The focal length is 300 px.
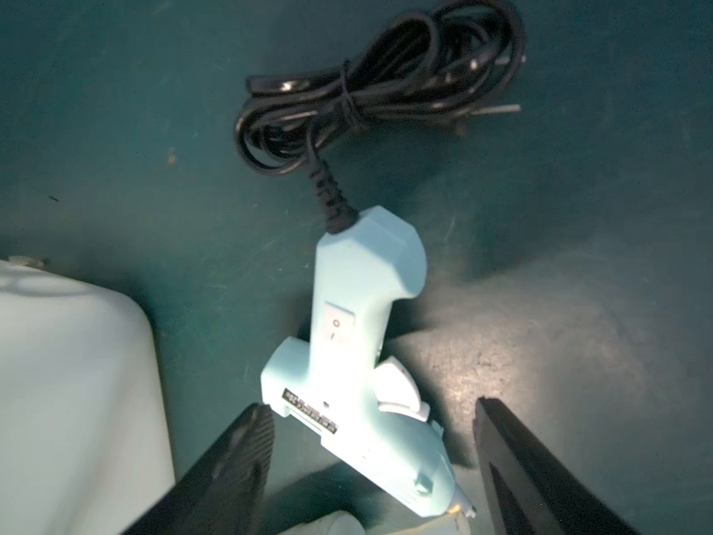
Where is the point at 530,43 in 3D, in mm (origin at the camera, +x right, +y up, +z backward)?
(55, 66, -90)

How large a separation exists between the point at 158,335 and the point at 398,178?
0.168 metres

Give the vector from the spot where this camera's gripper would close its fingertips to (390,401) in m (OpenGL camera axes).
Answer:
(0.009, -0.002, -0.021)

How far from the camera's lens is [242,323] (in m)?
0.163

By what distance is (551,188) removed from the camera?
101 mm

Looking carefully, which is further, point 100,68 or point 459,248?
point 100,68

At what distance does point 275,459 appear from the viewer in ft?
0.620

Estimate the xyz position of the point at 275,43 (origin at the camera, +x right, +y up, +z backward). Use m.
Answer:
(-0.031, 0.080, -0.112)

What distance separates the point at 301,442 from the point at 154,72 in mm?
188

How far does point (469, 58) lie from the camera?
0.078 metres

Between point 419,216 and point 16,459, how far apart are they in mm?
181

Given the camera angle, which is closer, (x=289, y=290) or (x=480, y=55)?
(x=480, y=55)

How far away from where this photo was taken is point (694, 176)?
88mm

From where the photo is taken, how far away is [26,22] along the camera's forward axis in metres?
0.145

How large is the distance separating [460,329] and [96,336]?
0.172 metres

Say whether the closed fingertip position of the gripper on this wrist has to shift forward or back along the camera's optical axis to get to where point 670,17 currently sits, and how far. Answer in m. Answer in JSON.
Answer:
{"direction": "back", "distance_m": 0.019}

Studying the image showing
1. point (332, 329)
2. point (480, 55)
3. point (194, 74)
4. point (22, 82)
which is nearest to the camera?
point (480, 55)

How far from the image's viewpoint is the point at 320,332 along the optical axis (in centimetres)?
10.5

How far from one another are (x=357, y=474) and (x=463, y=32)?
19.5 cm

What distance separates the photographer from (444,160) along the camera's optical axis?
0.354 feet

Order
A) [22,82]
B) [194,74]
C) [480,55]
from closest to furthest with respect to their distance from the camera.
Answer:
[480,55], [194,74], [22,82]

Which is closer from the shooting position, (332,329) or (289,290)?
(332,329)

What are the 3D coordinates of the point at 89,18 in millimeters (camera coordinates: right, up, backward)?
(-120, 104, -134)

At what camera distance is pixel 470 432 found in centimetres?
14.1

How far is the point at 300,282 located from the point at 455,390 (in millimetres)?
85

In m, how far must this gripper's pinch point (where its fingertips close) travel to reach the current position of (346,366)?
0.019

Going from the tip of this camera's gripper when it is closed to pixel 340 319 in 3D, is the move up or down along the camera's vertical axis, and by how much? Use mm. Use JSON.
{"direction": "up", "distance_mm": 31}
